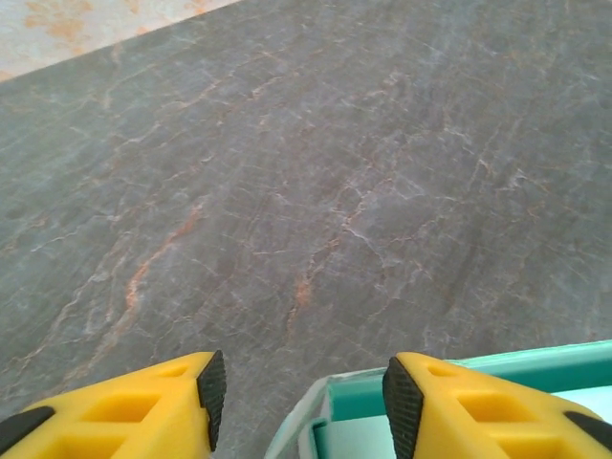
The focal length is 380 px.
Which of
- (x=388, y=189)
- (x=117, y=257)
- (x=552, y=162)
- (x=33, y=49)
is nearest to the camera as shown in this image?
(x=117, y=257)

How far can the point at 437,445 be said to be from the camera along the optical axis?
65mm

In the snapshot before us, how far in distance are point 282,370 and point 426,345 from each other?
92 mm

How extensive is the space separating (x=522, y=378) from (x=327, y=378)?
0.412 ft

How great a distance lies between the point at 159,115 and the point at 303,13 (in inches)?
8.75

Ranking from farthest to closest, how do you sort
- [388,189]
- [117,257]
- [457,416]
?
[388,189]
[117,257]
[457,416]

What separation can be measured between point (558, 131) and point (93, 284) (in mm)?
413

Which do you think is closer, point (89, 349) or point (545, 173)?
point (89, 349)

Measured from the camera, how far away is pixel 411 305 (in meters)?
0.251

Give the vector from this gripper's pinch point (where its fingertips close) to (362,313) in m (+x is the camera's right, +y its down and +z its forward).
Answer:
(0.039, 0.020, 0.154)

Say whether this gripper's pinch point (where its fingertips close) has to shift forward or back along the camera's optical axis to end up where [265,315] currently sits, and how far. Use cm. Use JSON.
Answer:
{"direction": "forward", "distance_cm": 15.1}

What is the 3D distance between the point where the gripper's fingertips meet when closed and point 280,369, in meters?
0.143

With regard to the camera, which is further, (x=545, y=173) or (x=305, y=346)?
(x=545, y=173)

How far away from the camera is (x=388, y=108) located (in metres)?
0.355

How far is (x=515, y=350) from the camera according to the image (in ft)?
0.779

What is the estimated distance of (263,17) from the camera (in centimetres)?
43.2

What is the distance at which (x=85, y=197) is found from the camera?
0.289 metres

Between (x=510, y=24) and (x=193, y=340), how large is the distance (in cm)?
49.1

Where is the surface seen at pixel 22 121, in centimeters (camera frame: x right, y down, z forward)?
(-24.7, -9.6, 33.0)

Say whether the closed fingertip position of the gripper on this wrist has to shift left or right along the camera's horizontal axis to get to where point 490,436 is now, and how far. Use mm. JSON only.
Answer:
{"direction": "right", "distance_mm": 27}

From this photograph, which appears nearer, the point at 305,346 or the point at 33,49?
the point at 305,346

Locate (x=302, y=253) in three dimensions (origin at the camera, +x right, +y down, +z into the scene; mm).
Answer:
(1, 17, 270)

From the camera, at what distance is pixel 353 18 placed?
17.21 inches

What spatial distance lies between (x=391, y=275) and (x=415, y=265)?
0.066 feet

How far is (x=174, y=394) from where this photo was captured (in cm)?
6.8

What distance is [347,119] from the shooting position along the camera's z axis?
345 millimetres

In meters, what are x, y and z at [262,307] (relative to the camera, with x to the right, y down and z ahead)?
(-0.026, 0.051, 0.247)
